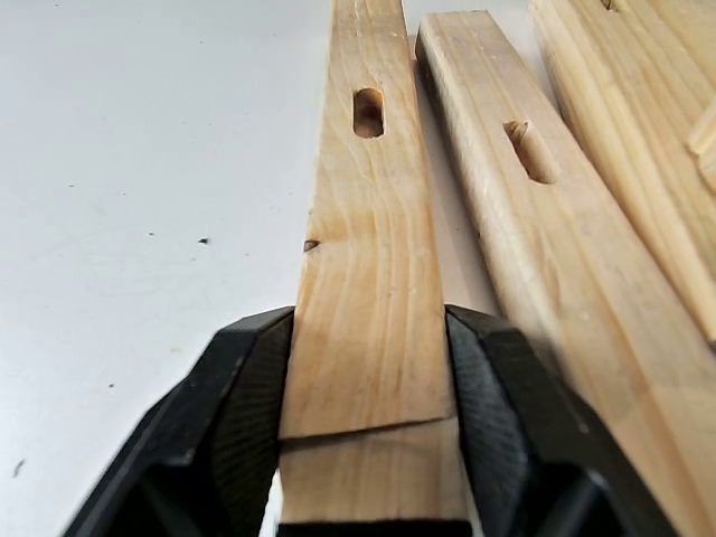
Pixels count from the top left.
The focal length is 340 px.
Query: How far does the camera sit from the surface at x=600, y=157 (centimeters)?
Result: ~12.0 centimeters
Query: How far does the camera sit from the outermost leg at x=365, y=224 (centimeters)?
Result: ~10.0 centimeters
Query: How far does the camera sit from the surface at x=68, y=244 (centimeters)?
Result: ~11.6 centimeters
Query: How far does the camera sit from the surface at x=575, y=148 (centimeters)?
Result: ~10.9 centimeters
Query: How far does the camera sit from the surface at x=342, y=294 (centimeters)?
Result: ~8.9 centimeters
